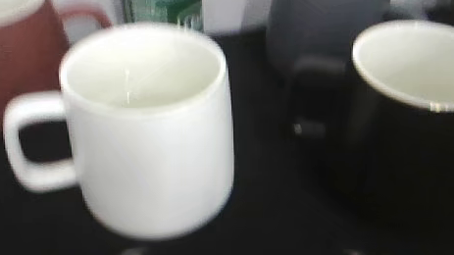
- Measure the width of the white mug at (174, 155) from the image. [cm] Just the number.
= 11.2
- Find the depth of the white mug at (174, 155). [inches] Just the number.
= 8.8
